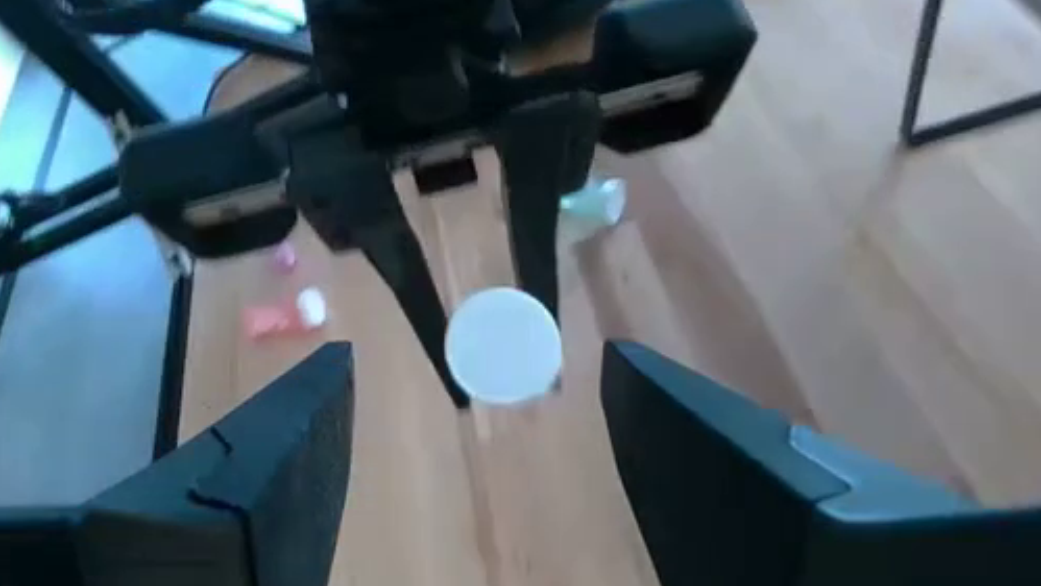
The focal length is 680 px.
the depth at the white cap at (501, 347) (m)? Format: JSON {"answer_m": 0.149}
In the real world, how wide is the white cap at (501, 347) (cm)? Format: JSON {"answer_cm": 2.5}
